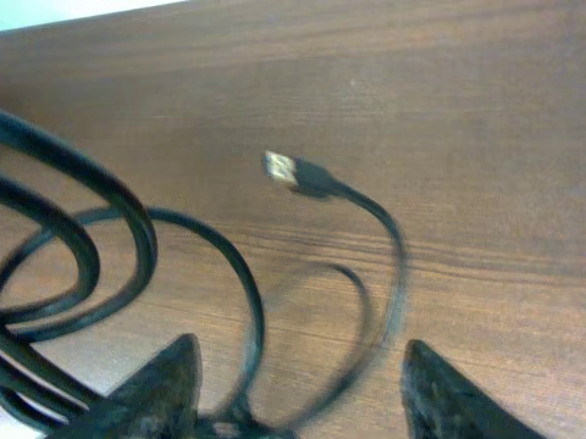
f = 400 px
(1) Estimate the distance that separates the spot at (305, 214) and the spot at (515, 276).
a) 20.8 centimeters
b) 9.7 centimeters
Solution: a
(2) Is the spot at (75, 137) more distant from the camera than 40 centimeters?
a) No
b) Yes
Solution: b
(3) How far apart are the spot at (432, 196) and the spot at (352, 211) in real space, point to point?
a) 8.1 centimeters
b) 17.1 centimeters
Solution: a
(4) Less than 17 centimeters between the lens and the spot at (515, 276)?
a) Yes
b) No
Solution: b
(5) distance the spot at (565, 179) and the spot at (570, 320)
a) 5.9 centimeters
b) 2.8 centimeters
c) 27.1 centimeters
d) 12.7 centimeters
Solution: d
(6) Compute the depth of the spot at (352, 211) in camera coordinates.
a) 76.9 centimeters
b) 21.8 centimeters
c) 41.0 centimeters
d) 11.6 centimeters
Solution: c
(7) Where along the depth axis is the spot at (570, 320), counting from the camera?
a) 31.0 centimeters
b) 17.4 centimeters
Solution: a
